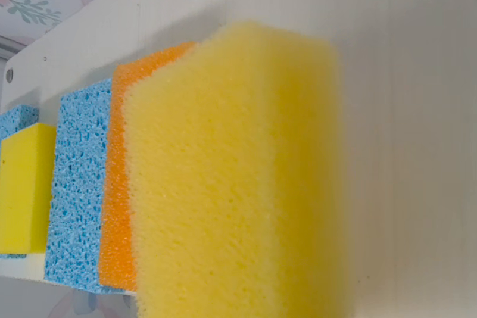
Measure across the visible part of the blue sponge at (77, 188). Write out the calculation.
True size ≈ 12.3 cm
Opposite edges: (73, 91), (83, 289)
Apparent size = sqrt((83 - 73)^2 + (289 - 91)^2) = 198 px
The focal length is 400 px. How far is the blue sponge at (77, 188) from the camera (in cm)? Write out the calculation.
Depth = focal length * true size / apparent size = 400 * 12.3 / 198 = 24.8 cm
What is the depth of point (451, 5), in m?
0.137
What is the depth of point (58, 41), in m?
0.331
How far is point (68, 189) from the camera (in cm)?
26.0
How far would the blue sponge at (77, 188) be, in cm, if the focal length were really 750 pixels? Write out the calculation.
Depth = focal length * true size / apparent size = 750 * 12.3 / 198 = 46.6 cm
